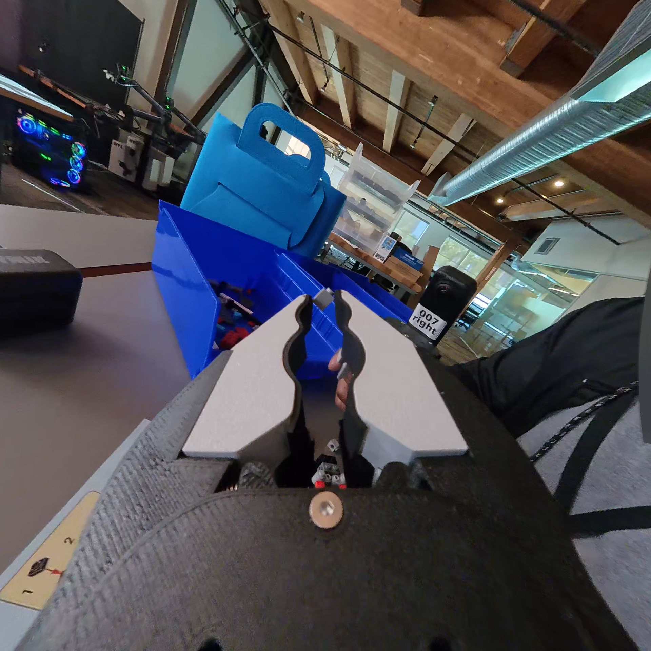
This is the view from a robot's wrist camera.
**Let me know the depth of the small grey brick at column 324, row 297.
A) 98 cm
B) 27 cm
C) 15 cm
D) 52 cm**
C

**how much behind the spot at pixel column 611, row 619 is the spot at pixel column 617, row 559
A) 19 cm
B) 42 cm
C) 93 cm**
A

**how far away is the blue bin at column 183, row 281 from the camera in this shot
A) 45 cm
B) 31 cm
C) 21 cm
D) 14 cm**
B

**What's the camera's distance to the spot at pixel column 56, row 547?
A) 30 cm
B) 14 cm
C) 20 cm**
B

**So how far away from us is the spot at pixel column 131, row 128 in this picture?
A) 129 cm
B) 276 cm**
B

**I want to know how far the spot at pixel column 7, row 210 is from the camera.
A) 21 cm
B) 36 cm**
B

